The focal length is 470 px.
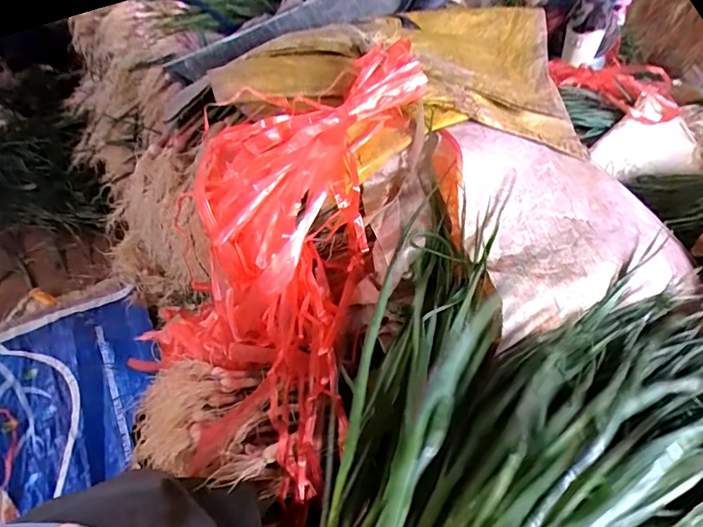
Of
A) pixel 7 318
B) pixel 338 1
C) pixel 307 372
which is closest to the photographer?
pixel 307 372

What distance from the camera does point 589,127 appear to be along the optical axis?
111.0cm

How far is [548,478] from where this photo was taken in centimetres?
28.1

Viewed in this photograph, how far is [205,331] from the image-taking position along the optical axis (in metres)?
0.505

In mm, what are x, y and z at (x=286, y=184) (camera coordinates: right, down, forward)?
(-61, -74, 442)

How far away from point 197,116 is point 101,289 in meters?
0.597

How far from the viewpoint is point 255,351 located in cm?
47.1

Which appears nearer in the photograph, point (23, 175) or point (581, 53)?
point (23, 175)

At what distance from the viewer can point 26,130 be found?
1.120 m

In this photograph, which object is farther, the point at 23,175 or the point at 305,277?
the point at 23,175

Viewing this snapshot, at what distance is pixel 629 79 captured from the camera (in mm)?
1223

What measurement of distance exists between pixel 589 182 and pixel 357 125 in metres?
0.382

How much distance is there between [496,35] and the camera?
725 mm

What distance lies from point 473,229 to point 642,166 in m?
0.886

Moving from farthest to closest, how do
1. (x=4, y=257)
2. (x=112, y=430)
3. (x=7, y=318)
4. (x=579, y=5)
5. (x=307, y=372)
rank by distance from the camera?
1. (x=579, y=5)
2. (x=4, y=257)
3. (x=7, y=318)
4. (x=112, y=430)
5. (x=307, y=372)

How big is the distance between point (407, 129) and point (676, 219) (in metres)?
0.719

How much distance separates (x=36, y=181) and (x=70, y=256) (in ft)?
0.637

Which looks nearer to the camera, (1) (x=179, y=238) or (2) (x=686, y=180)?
(1) (x=179, y=238)

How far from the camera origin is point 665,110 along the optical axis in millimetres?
1161

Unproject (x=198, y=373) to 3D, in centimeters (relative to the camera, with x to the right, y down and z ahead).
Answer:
(-15.1, 10.8, 46.7)

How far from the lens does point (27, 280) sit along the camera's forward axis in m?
1.014

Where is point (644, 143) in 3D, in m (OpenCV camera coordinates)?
(0.696, -0.285, 1.126)

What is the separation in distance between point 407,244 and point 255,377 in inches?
8.34
